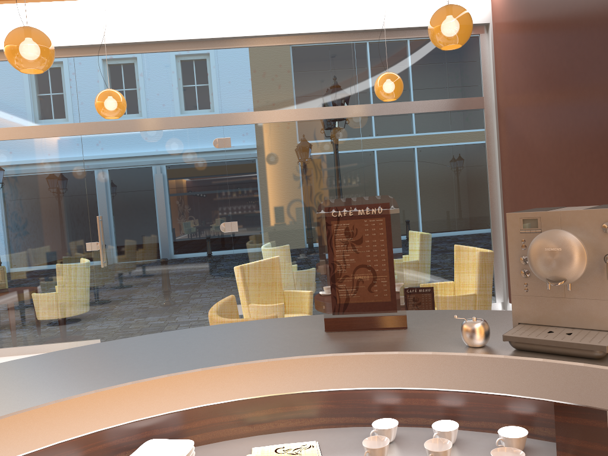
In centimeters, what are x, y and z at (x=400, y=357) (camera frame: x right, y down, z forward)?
(25, 34, 138)

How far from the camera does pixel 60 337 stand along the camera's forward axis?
20.3 feet

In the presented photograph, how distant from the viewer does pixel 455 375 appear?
1.34m

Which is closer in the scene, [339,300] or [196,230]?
[339,300]

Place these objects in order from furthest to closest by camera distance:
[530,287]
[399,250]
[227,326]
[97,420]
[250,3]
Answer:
[250,3]
[227,326]
[399,250]
[530,287]
[97,420]

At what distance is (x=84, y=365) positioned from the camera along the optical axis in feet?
4.87

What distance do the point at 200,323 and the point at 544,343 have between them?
5430mm

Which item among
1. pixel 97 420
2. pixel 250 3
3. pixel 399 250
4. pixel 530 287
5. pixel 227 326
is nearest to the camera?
pixel 97 420

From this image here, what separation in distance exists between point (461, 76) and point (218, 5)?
3017mm

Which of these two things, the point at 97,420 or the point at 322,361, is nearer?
the point at 97,420

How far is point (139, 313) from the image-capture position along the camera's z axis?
6241mm

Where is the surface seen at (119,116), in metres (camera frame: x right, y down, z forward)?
(-1.82, -1.10, 5.21)

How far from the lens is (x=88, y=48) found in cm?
607

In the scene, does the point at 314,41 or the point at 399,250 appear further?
the point at 314,41

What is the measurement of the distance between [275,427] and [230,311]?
141cm

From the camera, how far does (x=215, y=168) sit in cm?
624

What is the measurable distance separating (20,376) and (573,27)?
16.6 feet

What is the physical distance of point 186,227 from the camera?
6242 mm

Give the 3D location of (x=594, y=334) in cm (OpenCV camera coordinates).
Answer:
(70, 26, 126)

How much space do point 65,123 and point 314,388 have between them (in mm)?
5693

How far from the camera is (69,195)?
6.13m

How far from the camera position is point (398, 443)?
147 centimetres

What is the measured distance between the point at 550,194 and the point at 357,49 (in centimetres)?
276
